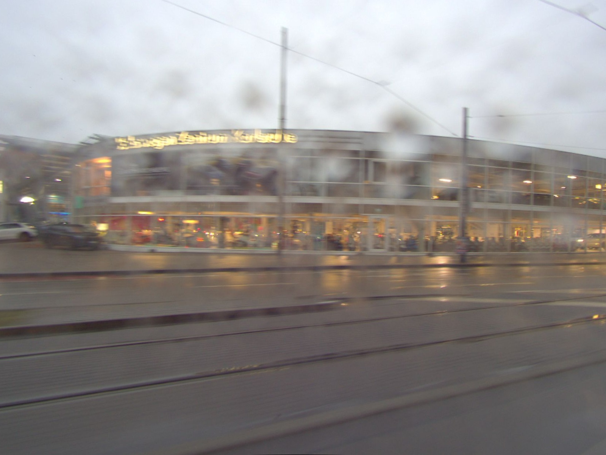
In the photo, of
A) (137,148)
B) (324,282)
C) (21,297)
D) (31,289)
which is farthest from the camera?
(137,148)

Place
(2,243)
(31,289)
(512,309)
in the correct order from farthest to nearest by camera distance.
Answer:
(2,243) → (31,289) → (512,309)

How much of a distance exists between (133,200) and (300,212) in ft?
38.7

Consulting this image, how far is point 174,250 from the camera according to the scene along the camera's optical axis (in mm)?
22657

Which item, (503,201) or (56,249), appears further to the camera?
(503,201)

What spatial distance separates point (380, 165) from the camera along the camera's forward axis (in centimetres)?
2702

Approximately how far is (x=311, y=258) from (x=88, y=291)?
1449 centimetres

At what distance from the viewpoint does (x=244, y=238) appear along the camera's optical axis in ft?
78.5

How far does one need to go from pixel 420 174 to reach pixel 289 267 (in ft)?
33.1

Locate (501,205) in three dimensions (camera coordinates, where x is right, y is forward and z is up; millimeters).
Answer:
(13138, 24776, 1385)

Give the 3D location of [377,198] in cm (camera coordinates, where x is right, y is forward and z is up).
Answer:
(447, 2255, 166)

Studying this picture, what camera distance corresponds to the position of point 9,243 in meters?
26.5

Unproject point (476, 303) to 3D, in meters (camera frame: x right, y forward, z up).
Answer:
(3.44, 7.41, -1.46)

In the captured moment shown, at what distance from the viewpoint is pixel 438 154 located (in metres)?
24.3

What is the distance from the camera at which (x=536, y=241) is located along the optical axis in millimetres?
26950

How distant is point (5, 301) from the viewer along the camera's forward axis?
749cm

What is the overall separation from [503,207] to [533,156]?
153 inches

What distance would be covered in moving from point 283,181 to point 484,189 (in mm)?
13124

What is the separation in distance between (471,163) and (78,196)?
2893 centimetres

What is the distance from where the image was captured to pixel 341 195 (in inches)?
879

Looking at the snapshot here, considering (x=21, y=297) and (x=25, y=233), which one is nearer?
(x=21, y=297)

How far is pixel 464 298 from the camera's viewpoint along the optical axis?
8195mm

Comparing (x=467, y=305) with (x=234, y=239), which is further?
(x=234, y=239)
